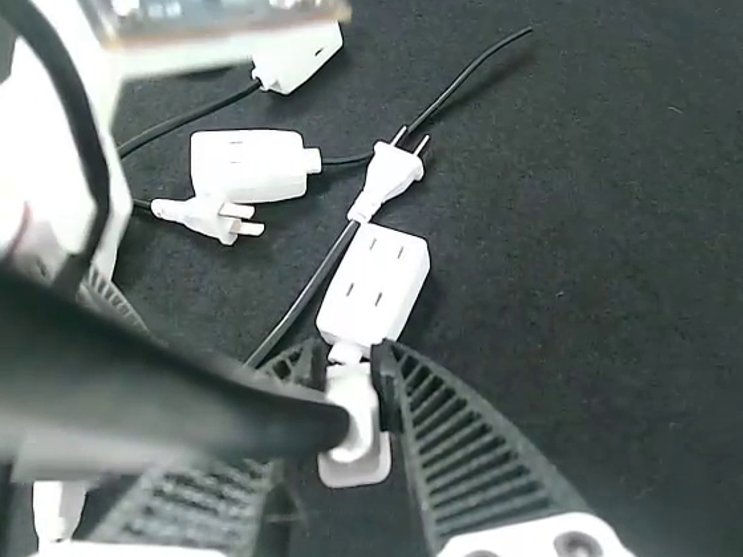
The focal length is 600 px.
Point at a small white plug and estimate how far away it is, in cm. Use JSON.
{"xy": [208, 216], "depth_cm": 25.5}
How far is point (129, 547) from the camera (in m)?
0.078
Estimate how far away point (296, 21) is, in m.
0.094
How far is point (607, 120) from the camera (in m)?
0.282
